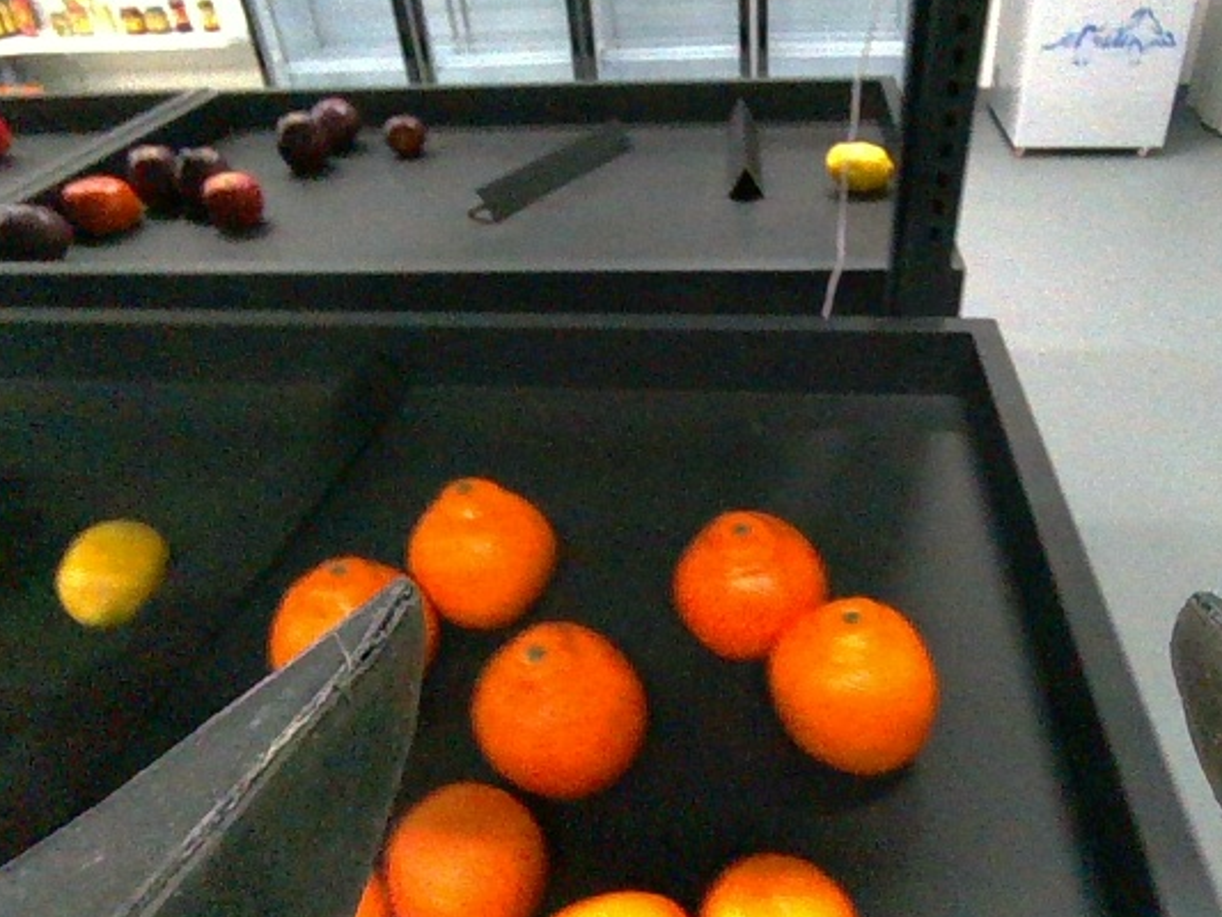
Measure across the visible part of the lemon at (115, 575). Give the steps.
Real size ≈ 6.7 cm
Endpoints: (75, 539), (144, 602)
Size in the image = √((144 - 75)² + (602 - 539)²) = 93 px
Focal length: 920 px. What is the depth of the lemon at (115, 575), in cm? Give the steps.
Depth = focal length × real size / size in the image = 920 × 6.7 / 93 = 66.3 cm
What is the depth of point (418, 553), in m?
0.590
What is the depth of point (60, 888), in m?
0.060
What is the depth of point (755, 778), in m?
0.501
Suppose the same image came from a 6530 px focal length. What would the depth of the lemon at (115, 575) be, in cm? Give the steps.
Depth = focal length × real size / size in the image = 6530 × 6.7 / 93 = 470.4 cm
